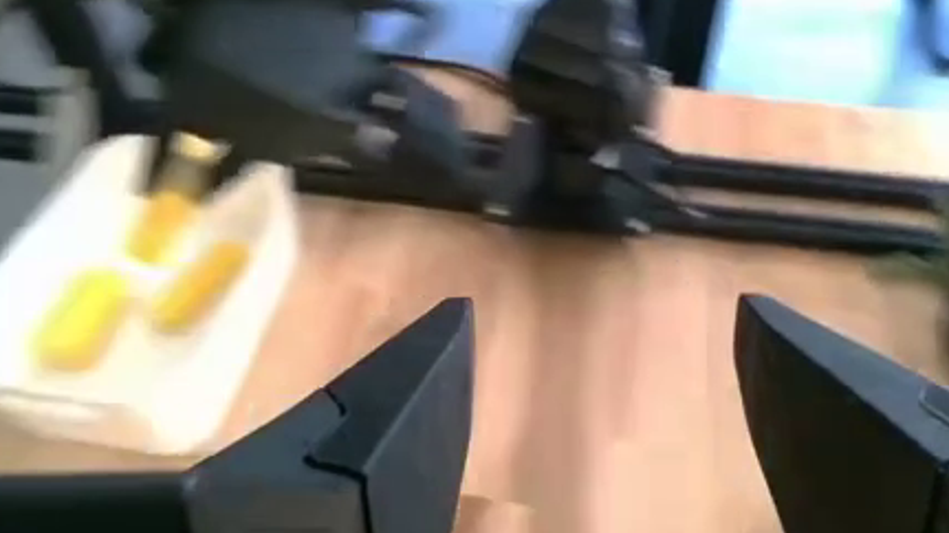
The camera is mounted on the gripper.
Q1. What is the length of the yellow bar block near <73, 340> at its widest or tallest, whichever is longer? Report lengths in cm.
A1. Approximately 7.5 centimetres.

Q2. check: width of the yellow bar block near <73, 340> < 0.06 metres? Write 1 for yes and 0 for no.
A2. 1

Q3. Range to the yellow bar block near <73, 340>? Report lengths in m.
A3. Approximately 0.443 metres.

